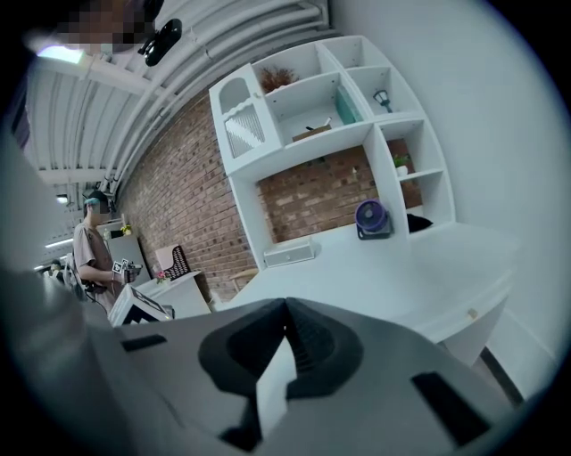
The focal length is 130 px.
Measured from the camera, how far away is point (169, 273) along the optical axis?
1.012 m

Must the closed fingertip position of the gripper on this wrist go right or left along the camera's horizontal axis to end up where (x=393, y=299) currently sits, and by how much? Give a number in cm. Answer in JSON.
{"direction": "right", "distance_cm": 23.7}

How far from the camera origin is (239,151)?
562mm

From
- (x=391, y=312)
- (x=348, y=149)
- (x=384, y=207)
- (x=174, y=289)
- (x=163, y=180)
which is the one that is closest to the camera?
(x=391, y=312)

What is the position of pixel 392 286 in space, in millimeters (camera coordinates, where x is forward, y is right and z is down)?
(263, 257, 142)

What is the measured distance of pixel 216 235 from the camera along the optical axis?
1.048m

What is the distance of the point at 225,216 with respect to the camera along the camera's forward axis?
39.29 inches

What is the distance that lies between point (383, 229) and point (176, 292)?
4.923 feet

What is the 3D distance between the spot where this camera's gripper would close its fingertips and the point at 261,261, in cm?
58.7

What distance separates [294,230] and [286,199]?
8.26 inches

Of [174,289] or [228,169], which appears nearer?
[228,169]

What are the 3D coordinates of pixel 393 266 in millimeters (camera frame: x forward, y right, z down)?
(331, 320, 115)

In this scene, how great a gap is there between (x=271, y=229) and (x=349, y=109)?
2.679ft

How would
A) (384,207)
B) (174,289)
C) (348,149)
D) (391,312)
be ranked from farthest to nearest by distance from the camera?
(174,289) > (348,149) > (384,207) > (391,312)

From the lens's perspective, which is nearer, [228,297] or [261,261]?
[261,261]

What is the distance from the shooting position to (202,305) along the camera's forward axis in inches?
41.28

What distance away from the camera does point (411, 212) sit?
59.0cm

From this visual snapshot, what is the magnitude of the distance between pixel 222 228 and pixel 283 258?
0.640m

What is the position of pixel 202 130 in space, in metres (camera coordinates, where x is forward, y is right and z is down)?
(0.932, -0.751, -0.875)

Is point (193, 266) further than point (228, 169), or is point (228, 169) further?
point (193, 266)

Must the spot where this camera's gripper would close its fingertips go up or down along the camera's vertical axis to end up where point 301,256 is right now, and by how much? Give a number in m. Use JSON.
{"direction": "down", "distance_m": 0.077}

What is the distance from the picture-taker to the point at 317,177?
2.598ft

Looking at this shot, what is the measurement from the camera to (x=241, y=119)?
53.2 cm

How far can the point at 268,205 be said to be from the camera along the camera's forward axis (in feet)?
2.932

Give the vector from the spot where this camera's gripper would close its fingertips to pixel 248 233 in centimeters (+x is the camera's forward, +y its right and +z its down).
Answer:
(52.5, -17.3, -2.6)

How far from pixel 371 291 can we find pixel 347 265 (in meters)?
0.170

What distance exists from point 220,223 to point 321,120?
1.014 meters
